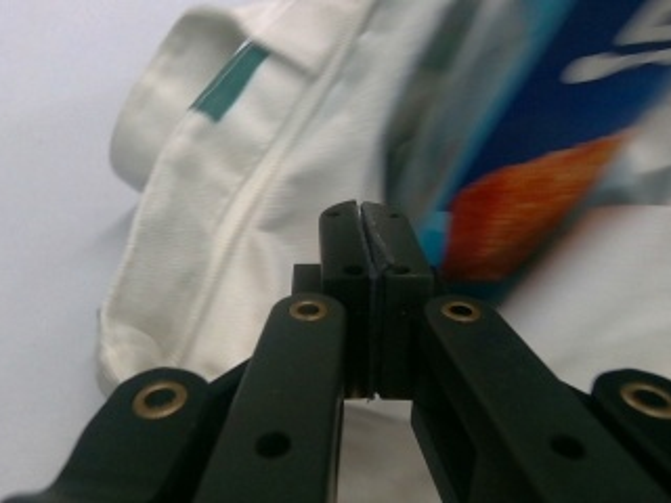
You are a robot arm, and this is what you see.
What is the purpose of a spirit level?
A spirit level is used to check whether a surface is horizontal or vertical.

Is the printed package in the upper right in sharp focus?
No, the printed package appears blurred.

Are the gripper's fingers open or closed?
Closed

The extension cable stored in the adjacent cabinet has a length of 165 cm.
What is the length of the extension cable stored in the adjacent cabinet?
The extension cable is 165 cm long.

From this vantage point, how far off is the pouch at pixel (554, 135) (inches)?
Approximately 4.4 inches

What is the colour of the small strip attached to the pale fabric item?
Dark green or teal

